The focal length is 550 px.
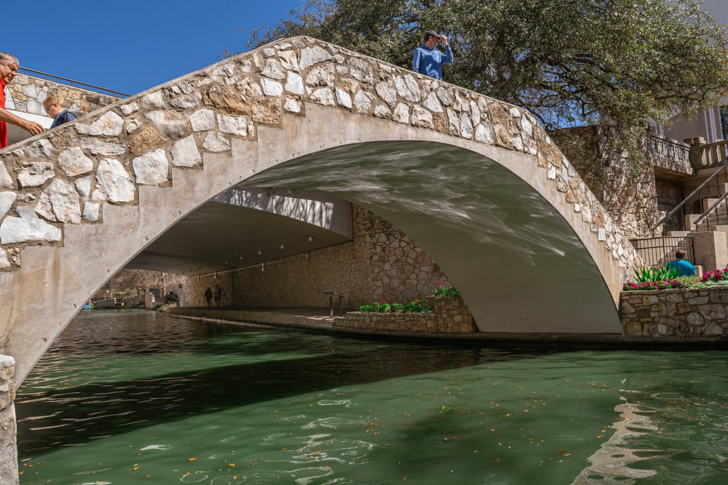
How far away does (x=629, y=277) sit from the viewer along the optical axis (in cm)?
1045

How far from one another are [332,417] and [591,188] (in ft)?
45.5

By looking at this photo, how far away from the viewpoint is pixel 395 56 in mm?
15281

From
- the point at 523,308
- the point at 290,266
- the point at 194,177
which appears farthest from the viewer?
the point at 290,266

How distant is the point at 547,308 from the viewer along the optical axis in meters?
10.8

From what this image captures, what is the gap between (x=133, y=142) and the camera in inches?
162

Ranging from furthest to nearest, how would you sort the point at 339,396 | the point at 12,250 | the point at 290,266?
the point at 290,266, the point at 339,396, the point at 12,250

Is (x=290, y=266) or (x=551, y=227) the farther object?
(x=290, y=266)

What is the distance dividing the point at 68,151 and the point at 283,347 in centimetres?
893

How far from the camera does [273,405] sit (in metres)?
6.29

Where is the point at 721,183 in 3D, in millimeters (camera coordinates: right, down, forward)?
(11775, -1947, 18250)

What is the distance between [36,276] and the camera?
359cm

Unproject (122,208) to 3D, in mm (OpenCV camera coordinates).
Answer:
(-1735, -247, 3988)

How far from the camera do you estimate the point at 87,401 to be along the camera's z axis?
714 cm

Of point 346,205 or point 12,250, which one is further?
point 346,205

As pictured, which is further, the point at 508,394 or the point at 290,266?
the point at 290,266

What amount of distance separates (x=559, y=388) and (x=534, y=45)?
10.5 m

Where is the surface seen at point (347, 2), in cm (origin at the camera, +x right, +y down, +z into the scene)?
(-47, -683, 1578)

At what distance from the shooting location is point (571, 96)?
1662 centimetres

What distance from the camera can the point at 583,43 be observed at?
563 inches

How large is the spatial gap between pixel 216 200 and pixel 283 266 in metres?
10.8

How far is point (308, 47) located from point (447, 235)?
5561mm

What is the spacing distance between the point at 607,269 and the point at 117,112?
850 cm
